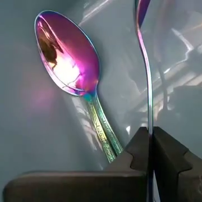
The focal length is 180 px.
Q: Point (171, 185): less than 100 mm from camera? Answer in JSON.
A: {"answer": true}
Q: Find the distance between point (199, 9) and the camera. In mm, please. Answer in JSON.
A: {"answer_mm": 177}
Q: depth from camera for point (108, 44)
In mm, please. Answer in JSON.
A: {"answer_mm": 183}
Q: whats closer to the camera point (110, 41) or point (188, 137)
Answer in JSON.
A: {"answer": "point (188, 137)"}
Q: Say whether point (197, 88) is located less than 70 mm from the camera that shot this. Answer in JSON.
A: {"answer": false}
Q: Tell me the distance between the camera and point (175, 32). In mm, please. Answer in JSON.
A: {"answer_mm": 176}
Q: Measure how far point (199, 9) and point (188, 137) are from each other. In mm, please. Answer in JSON.
A: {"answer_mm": 134}
